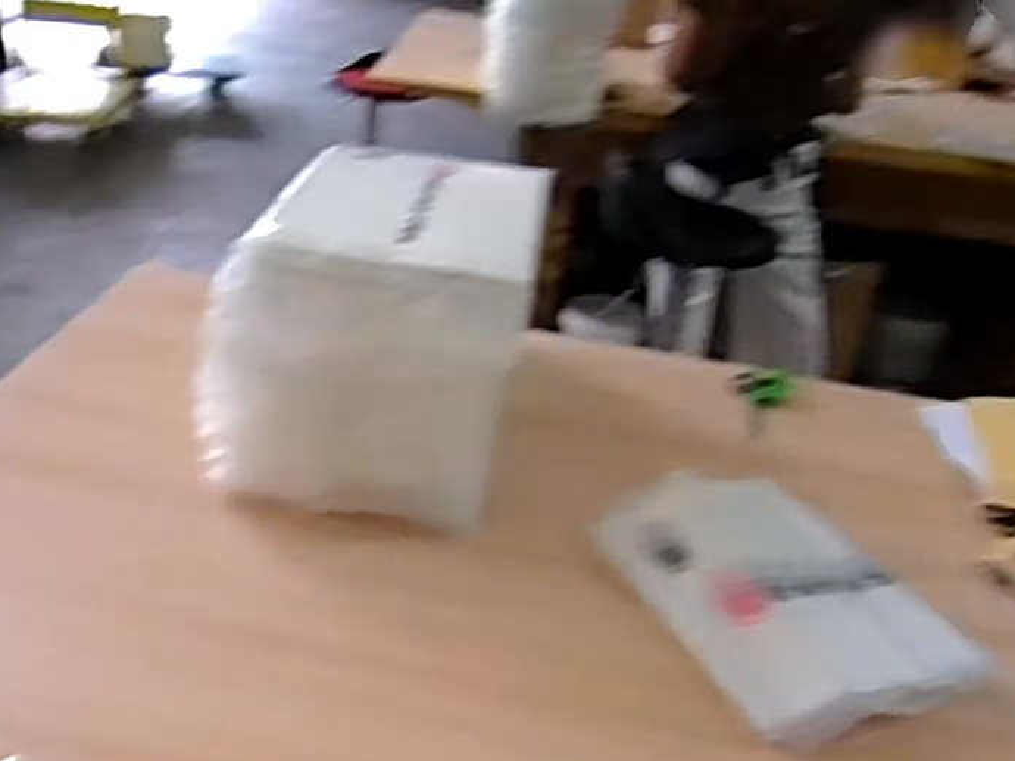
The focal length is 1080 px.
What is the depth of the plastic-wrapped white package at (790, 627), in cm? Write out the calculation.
Opposite edges: (644, 490), (914, 714)
Physical span ~ 32.0 cm
Apparent span = sqrt((914 - 644)**2 + (714 - 490)**2) = 351 px
Distance from the camera = focal length * physical span / apparent span = 1080 * 32.0 / 351 = 98.5 cm
